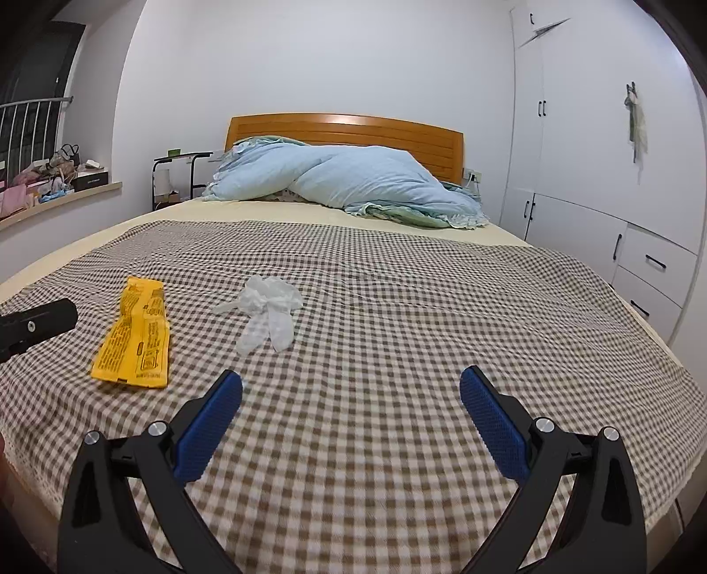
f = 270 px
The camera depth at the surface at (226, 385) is 9.2 cm.
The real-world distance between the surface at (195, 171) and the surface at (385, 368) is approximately 205.9 cm.
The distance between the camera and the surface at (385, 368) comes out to 26.4 cm.
